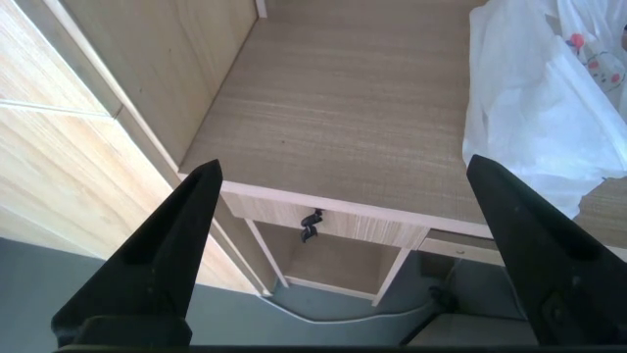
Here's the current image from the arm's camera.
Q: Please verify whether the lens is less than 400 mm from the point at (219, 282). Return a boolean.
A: False
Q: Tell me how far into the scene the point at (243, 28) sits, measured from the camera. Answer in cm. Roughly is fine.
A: Roughly 51 cm.
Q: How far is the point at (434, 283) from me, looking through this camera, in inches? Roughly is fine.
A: Roughly 39 in.
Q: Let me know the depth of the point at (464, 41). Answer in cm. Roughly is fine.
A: Roughly 50 cm.
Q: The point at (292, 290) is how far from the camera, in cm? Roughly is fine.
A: Roughly 101 cm.
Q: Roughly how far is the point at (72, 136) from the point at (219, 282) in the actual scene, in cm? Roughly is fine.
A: Roughly 63 cm.
